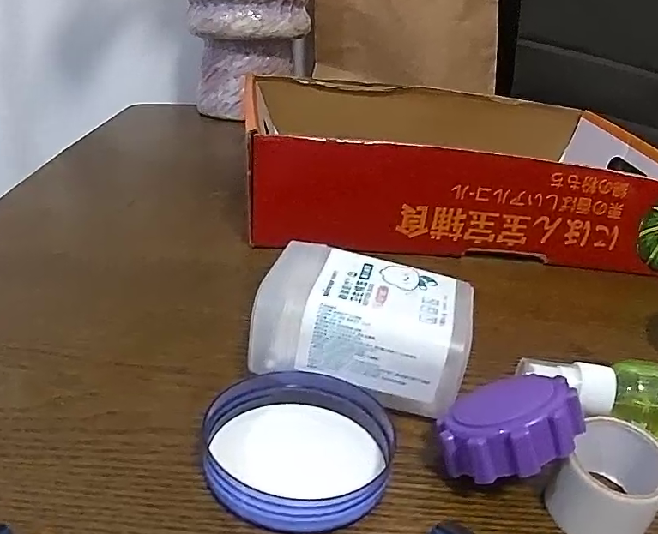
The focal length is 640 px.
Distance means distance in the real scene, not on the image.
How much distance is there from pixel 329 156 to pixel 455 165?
73 mm

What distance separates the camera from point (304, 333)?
23.6cm

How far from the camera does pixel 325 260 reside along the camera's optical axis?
26.9cm

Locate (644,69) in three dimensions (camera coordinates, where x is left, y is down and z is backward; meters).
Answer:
(-0.355, -0.229, -0.630)

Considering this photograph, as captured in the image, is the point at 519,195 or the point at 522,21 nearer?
the point at 519,195

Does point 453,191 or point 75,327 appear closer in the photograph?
point 75,327

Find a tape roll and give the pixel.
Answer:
(610, 482)

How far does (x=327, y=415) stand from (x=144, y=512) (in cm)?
7.8

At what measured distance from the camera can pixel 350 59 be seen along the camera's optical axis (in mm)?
706

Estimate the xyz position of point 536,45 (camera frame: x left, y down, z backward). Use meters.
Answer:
(-0.226, -0.240, -0.634)

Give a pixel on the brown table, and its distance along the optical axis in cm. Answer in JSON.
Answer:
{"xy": [22, 349], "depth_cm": 26.7}

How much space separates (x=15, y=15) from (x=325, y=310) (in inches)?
29.08

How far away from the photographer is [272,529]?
0.19m

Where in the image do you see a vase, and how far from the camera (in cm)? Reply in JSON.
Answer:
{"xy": [250, 10], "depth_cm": 62.0}

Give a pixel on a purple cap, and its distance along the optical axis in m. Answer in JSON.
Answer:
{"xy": [511, 428], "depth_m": 0.199}

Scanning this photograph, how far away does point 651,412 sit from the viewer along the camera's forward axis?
0.24 m

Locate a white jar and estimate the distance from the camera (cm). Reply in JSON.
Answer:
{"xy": [361, 329], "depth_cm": 23.4}

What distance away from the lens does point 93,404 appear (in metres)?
0.24

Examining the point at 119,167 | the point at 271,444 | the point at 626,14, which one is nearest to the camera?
the point at 271,444

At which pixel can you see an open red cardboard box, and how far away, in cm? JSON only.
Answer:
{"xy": [468, 203], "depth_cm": 38.0}

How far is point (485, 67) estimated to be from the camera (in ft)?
2.24

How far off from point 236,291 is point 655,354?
234 millimetres

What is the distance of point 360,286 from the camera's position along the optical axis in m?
0.25
